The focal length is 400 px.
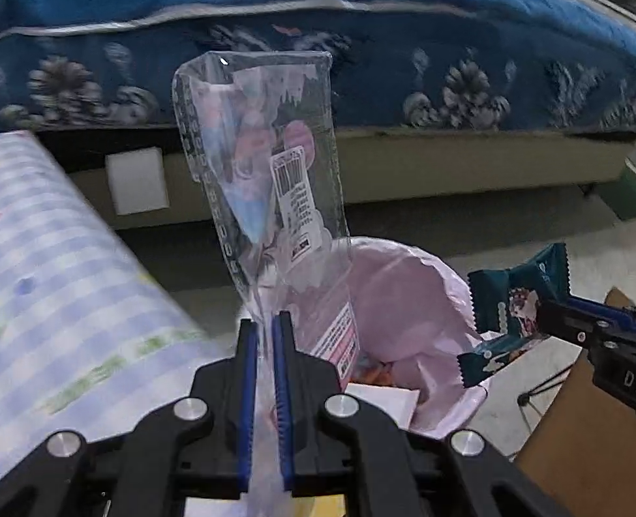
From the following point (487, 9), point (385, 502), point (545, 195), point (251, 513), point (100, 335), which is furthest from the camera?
point (545, 195)

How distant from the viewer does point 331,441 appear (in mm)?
74

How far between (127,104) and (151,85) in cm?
4.4

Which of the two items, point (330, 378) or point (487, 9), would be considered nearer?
point (330, 378)

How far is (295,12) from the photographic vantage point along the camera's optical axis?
0.43 m

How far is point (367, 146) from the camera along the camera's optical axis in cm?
66.0

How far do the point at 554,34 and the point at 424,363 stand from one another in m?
0.59

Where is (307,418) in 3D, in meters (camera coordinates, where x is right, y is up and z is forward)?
(-0.001, -0.033, 0.078)

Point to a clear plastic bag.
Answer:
(264, 160)

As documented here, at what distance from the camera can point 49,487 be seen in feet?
0.15

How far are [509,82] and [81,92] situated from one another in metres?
0.67

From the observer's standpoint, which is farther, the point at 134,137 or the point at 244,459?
the point at 134,137

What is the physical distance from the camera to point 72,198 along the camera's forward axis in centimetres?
30.7

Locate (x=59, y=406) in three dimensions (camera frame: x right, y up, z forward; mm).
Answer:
(-129, -79, 166)

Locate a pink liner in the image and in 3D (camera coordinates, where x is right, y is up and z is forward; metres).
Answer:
(421, 278), at (0.129, -0.025, 0.490)

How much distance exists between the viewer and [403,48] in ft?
1.65

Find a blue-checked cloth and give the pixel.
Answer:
(3, 251)

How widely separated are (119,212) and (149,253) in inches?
9.06

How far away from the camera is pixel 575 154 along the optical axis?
0.85 m

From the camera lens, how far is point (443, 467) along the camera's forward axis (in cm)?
6.8
